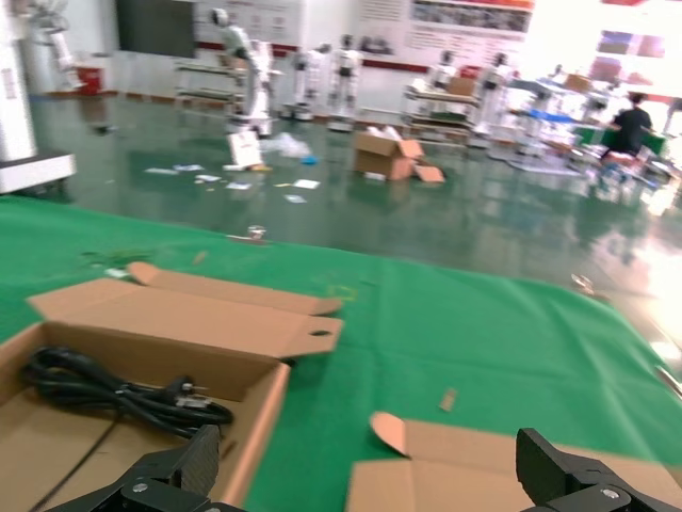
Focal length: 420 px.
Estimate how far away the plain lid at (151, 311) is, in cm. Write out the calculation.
Actual size ≈ 32.2 cm
Opposite edges: (45, 294), (335, 342)
Size in pixels = √((335 − 45)² + (342 − 294)²) = 294 px
Distance = focal length × actual size ÷ size in pixels = 420 × 32.2 ÷ 294 = 46.0 cm
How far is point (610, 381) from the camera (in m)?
0.487
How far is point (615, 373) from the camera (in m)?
0.500
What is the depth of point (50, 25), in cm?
410.0
